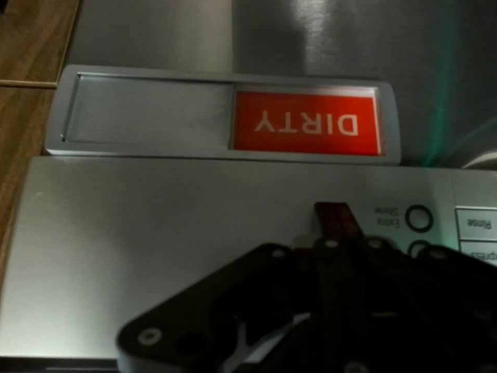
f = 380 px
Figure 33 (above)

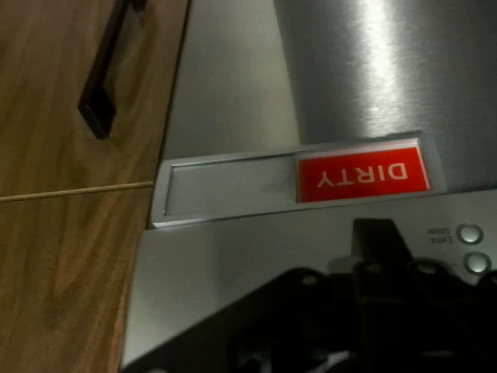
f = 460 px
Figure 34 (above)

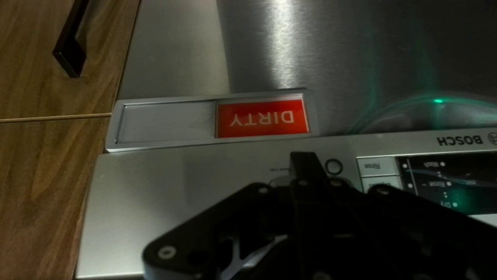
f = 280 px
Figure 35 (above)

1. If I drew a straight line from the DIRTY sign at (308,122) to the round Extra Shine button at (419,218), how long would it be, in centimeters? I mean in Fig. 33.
7.2 cm
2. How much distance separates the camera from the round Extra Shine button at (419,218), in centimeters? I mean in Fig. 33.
17.3 cm
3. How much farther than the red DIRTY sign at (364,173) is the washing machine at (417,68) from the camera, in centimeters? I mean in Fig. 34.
5.7 cm
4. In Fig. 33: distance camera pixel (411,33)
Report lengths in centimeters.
22.9 cm
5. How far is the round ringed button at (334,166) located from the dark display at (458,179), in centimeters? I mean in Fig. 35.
9.0 cm
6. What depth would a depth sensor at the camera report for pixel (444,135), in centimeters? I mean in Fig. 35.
22.2 cm
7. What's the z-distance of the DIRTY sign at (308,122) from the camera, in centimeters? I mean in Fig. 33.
19.8 cm
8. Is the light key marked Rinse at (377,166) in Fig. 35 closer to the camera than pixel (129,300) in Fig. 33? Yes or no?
no
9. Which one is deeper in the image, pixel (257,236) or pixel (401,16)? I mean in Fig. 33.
pixel (401,16)
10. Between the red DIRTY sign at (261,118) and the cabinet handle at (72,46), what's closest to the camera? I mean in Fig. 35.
the red DIRTY sign
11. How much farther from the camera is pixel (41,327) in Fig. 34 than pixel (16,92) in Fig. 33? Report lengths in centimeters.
5.5 cm
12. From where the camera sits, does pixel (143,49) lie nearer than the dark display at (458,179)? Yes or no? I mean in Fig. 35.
no
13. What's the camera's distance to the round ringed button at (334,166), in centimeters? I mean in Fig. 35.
21.2 cm
